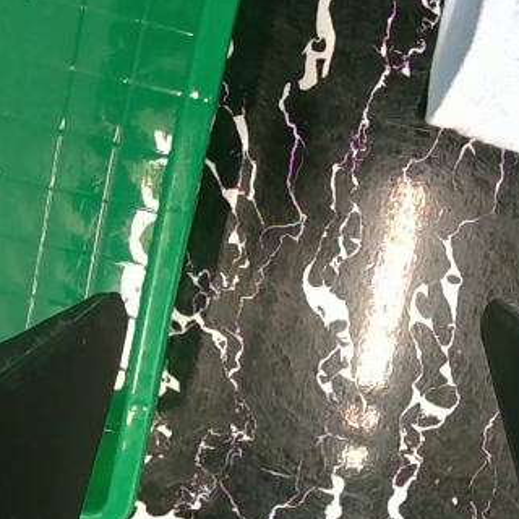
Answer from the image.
> Would shoving the green tray at (15, 4) rightward bring it closer to the middle of the picture?
[A] no
[B] yes
B
> Suppose the picture is rotated 270 degrees clockwise. Is the green tray at (15, 4) then in the top or bottom half?
[A] bottom
[B] top
A
